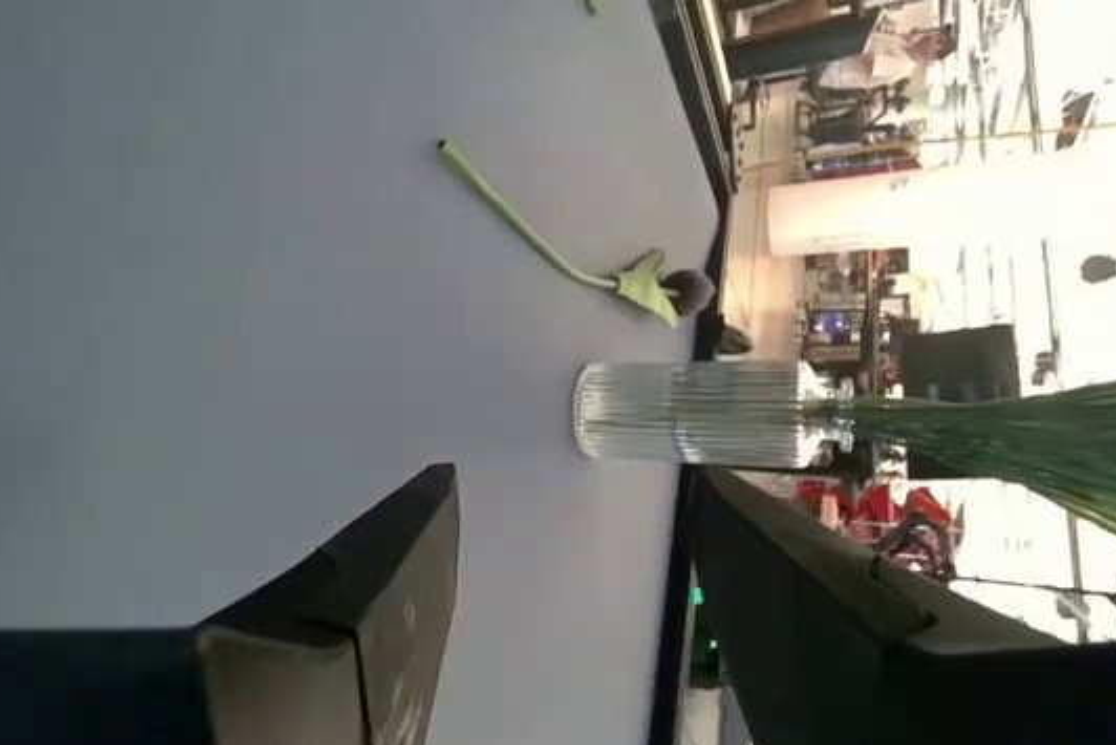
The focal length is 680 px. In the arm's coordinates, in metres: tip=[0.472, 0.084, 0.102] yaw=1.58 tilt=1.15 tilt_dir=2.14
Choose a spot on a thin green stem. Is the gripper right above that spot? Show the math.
Thin green stem: at (449, 150)
Where the gripper would land: (170, 488)
Error right in the image ≈ 0.095 m
Error up in the image ≈ 0.123 m
Image right, in the arm's axes = (cos(yaw), sin(yaw)) = (cos(1.58), sin(1.58)) = (-0.009, 1.000)
Image up, in the arm's axes = (-sin(yaw), cos(yaw)) = (-1.000, -0.009)
Move = error right * image right + error up * image up = 0.095 * (-0.009, 1.000) + 0.123 * (-1.000, -0.009) = (-0.124, 0.094) m
Target = tip + move = (0.472, 0.084) + (-0.124, 0.094) = (0.348, 0.178) m
Length of the move = sqrt((-0.124)^2 + 0.094^2) = 0.156 m
Lined up (within 0.02 m)? 0.156 >= 0.02, so no
